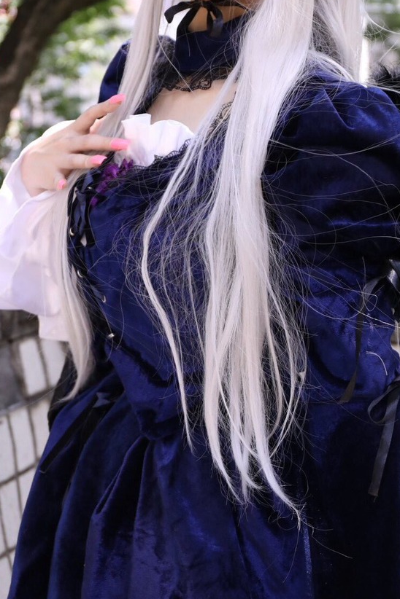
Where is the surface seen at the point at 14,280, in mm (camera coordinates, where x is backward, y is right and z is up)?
(-1663, -292, 30)

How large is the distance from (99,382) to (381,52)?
0.68m

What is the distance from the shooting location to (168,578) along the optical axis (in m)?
1.35

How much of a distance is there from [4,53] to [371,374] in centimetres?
339

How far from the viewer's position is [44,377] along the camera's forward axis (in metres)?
2.31

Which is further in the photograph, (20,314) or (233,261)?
(20,314)

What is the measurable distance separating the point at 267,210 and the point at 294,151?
0.09 m

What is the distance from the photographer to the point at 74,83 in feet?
29.2

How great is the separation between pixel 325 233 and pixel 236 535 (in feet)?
1.33

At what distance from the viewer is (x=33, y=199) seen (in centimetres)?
160

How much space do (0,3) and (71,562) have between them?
365 centimetres

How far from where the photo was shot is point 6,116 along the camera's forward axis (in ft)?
14.5

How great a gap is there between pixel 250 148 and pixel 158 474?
1.45 ft

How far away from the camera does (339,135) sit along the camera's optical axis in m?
1.34

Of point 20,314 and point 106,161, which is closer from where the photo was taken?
point 106,161

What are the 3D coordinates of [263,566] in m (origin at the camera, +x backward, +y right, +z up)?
(-1.36, 0.08, -0.34)

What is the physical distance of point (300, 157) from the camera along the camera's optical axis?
4.47 ft

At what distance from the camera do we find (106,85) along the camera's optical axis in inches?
69.3

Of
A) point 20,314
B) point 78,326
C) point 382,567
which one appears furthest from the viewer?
point 20,314

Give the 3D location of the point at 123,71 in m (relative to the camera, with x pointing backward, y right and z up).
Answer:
(-1.74, -0.13, 0.38)

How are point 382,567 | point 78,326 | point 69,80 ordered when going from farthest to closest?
point 69,80, point 78,326, point 382,567

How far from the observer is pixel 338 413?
1.36 m

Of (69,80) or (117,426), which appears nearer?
(117,426)
